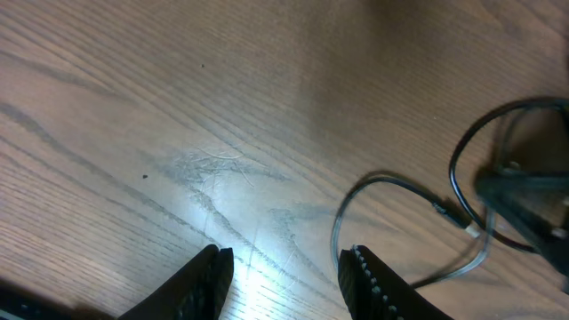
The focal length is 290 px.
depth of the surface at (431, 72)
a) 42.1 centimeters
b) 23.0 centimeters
b
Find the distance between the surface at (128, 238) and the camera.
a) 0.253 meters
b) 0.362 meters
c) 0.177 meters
a
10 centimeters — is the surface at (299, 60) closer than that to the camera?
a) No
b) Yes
a
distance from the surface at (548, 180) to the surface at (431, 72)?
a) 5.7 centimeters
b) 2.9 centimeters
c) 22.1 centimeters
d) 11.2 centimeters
d
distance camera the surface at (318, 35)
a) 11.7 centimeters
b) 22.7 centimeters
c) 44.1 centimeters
b
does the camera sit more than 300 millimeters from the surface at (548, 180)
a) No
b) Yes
a
